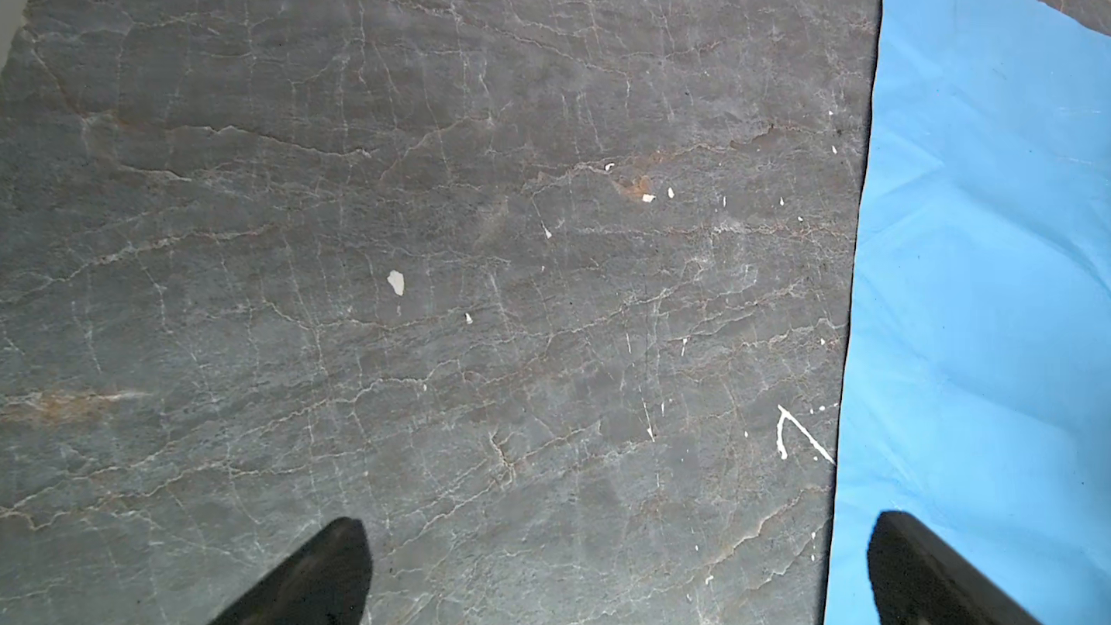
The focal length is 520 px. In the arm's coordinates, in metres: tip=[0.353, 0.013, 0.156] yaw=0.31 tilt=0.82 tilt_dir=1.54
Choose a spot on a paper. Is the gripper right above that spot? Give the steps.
Paper: at (997, 413)
Where the gripper would land: (509, 478)
Gap right in the image ≈ 0.303 m
Gap up in the image ≈ 0.026 m
Image right, in the arm's axes = (cos(yaw), sin(yaw)) = (cos(0.31), sin(0.31)) = (0.952, 0.305)
Image up, in the arm's axes = (-sin(yaw), cos(yaw)) = (-0.305, 0.952)
Move = gap right * image right + gap up * image up = 0.303 * (0.952, 0.305) + 0.026 * (-0.305, 0.952) = (0.281, 0.117) m
New position = tip + move = (0.353, 0.013) + (0.281, 0.117) = (0.634, 0.130) m
Length of the move = sqrt(0.281^2 + 0.117^2) = 0.304 m
Lined up (within 0.02 m)? 0.304 >= 0.02, so no
